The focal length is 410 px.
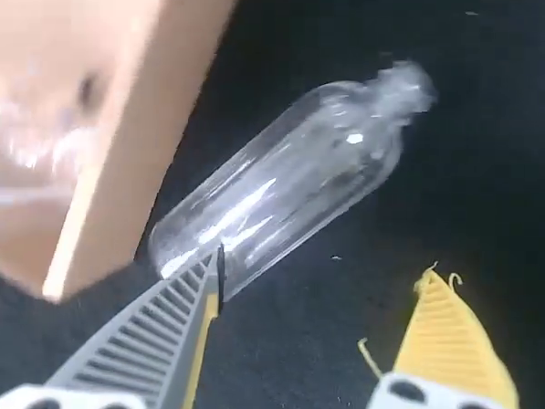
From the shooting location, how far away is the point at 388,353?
0.181 m

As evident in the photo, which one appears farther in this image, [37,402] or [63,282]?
[63,282]

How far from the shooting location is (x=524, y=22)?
158 millimetres

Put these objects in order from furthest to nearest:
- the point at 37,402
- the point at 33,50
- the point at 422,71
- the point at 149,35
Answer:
the point at 33,50
the point at 422,71
the point at 149,35
the point at 37,402

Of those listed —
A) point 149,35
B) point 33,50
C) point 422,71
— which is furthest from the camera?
point 33,50

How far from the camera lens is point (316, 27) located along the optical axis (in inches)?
6.99

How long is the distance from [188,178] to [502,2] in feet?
0.489

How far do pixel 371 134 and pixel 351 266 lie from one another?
2.35 inches

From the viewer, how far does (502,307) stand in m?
0.168

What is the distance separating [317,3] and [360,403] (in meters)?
0.175

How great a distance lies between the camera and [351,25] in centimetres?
17.4

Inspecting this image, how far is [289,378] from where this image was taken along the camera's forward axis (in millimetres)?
193

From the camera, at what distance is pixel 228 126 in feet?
0.627

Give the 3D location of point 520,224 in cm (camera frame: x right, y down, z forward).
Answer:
(9.6, 0.8, 16.4)

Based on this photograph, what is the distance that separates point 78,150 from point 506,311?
20.7 cm

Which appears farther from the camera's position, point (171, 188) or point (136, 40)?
point (171, 188)

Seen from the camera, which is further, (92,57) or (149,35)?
(92,57)

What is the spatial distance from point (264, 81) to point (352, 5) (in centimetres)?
4.8

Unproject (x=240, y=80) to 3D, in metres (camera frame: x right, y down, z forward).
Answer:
(-0.015, -0.056, 0.188)

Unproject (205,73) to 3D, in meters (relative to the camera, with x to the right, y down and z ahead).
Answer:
(-0.031, -0.060, 0.189)

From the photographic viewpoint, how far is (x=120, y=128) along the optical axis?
0.447ft

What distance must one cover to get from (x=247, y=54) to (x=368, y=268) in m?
0.109

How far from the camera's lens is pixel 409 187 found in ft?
0.568
